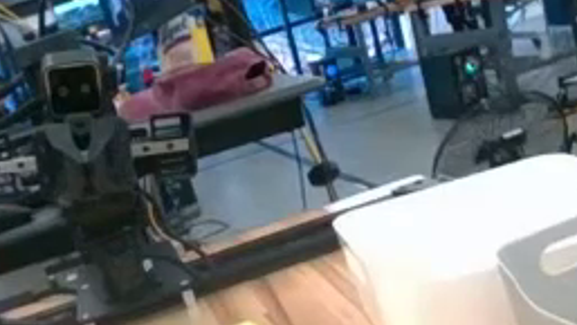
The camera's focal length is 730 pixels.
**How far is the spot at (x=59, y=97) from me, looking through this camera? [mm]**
586 millimeters

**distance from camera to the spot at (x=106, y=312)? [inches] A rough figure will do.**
28 inches

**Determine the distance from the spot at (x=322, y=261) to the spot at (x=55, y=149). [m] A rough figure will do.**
0.33 meters

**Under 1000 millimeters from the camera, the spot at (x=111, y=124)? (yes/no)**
Yes

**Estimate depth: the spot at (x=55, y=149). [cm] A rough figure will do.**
55 centimeters

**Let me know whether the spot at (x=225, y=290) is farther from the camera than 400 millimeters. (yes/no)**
Yes

